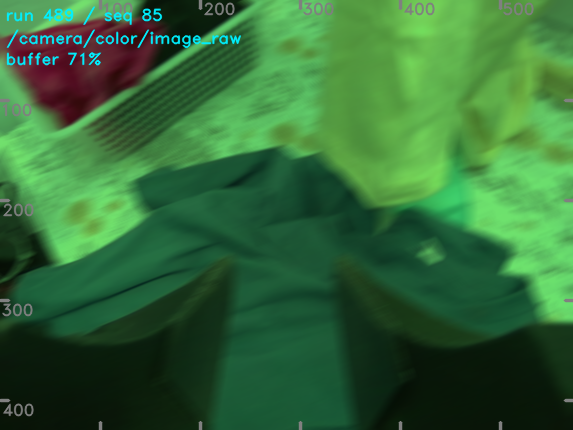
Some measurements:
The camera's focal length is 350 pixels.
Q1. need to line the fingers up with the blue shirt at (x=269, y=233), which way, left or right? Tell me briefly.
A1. Left, as far as I can tell.

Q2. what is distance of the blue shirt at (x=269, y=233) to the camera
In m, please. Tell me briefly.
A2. I'd say 0.353 m.

